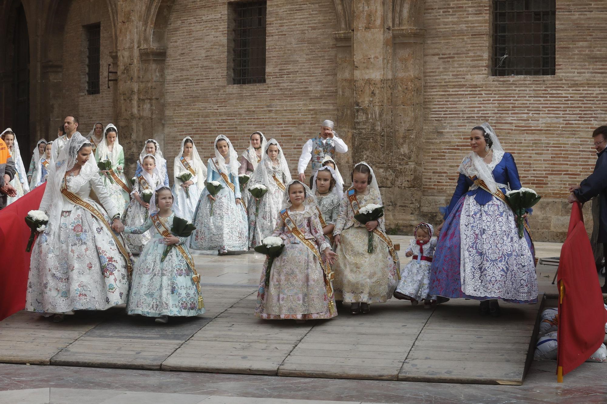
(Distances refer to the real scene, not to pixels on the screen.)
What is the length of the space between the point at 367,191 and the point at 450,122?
23.4ft

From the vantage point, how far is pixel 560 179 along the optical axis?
13.1m

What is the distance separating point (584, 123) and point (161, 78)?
901 cm

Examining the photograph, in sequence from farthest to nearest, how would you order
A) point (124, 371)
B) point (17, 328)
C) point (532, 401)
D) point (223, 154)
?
point (223, 154) → point (17, 328) → point (124, 371) → point (532, 401)

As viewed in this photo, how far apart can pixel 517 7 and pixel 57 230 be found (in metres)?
9.56

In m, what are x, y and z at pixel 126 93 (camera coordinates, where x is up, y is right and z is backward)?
(2.43, -3.97, -17.53)

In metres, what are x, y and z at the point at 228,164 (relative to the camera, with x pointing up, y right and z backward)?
(0.56, -1.11, -11.59)

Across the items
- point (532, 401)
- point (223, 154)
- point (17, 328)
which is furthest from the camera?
point (223, 154)

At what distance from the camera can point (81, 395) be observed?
5070 millimetres

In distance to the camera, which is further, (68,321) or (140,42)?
(140,42)

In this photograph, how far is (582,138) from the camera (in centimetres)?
1296

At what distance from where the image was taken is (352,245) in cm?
691

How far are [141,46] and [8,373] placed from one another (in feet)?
41.0

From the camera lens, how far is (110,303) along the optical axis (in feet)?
22.1

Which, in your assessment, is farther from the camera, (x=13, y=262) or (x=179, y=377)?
(x=13, y=262)

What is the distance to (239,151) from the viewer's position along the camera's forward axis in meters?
16.3

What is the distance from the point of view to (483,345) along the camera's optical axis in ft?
19.6

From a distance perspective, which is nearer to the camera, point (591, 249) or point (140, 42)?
point (591, 249)

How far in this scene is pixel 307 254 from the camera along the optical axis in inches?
260

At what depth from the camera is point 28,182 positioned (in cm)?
1492

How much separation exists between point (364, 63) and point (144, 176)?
16.3 feet

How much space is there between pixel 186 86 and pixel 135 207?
621 centimetres

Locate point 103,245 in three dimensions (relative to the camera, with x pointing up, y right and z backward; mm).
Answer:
(-379, -1734, -6789)
